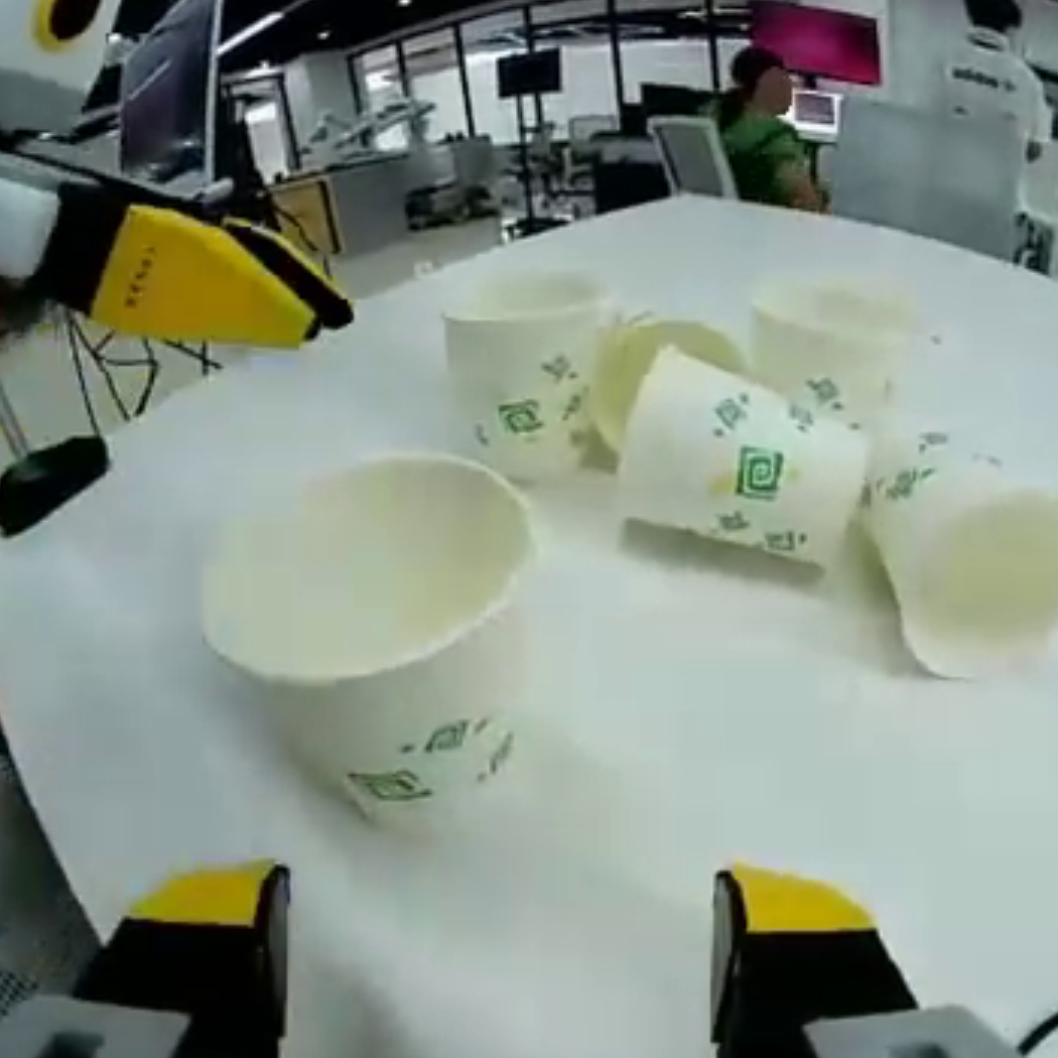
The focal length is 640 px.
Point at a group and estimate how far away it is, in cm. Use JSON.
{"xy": [527, 373], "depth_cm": 25.3}
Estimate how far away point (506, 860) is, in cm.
15.7
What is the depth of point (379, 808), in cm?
15.3
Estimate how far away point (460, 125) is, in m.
4.778
